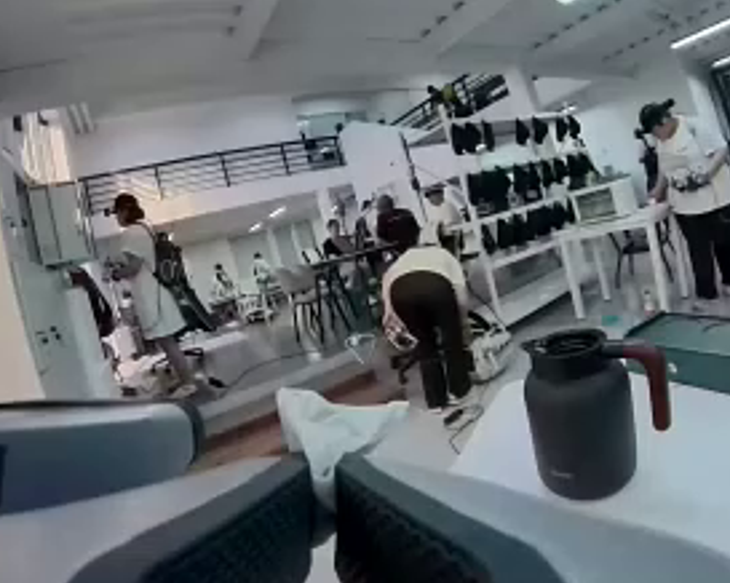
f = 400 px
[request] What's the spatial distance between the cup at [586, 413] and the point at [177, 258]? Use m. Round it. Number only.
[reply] 2.9
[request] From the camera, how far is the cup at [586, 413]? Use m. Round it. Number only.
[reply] 0.4
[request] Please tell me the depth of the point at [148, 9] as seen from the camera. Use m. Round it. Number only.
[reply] 1.9
